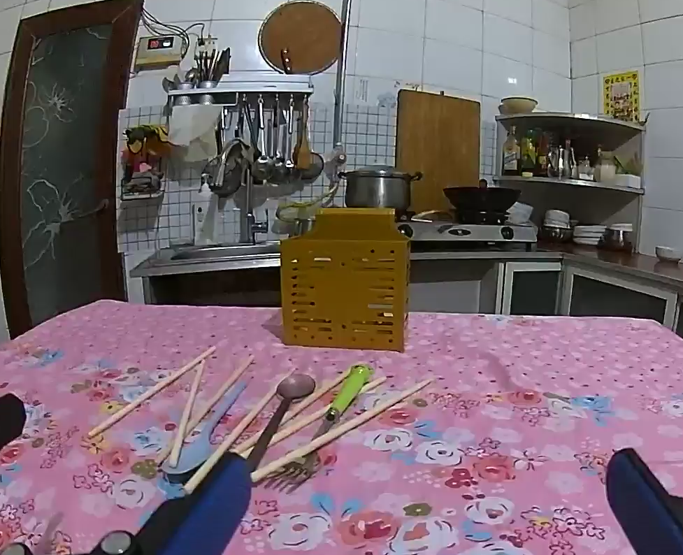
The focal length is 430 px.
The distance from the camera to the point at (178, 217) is 1721 millimeters.
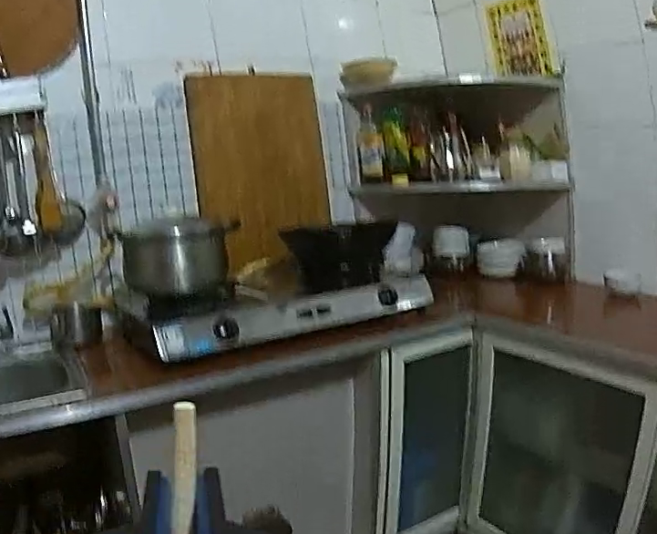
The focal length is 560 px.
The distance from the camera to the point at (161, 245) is 1186 millimeters.
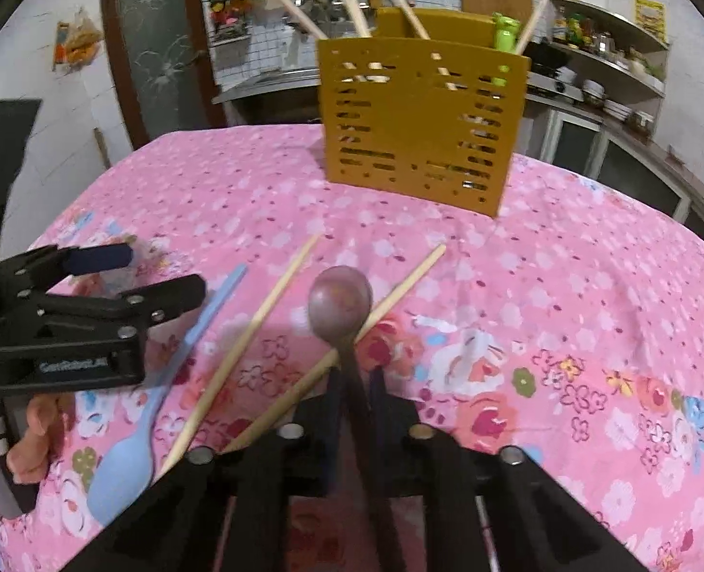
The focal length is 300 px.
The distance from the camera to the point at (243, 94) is 757 millimeters.
